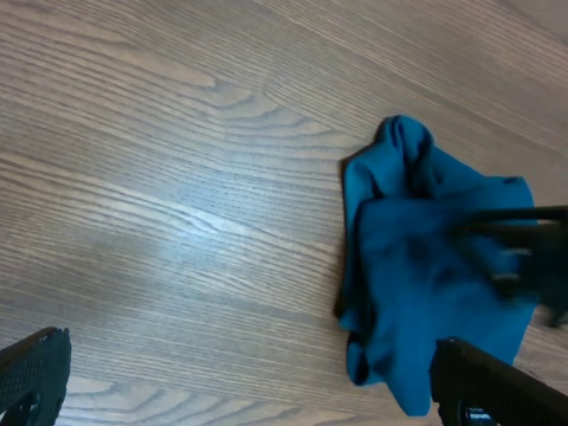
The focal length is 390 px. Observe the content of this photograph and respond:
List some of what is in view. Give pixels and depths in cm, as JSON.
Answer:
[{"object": "shirt", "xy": [430, 272], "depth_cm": 38.4}]

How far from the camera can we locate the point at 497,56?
51.7 cm

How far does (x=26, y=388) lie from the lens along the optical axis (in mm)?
74

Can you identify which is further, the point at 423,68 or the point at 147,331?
the point at 423,68

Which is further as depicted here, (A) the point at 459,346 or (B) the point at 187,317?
(B) the point at 187,317

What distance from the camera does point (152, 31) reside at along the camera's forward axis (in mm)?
333

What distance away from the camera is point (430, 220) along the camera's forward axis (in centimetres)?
40.0

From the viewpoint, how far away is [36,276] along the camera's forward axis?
29.1 centimetres

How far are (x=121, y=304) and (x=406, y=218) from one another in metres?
0.283

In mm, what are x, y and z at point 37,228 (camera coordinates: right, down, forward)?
(-198, 13, 292)

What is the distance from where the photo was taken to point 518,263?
293 millimetres

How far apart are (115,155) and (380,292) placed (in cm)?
26.8

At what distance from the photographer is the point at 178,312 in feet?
1.109

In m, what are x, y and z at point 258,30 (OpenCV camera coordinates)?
(-0.026, -0.180, 0.376)

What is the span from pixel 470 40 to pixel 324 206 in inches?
11.71

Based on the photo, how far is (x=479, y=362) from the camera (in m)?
0.080

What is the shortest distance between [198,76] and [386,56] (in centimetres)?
22.0

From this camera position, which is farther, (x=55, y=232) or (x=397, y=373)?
(x=397, y=373)
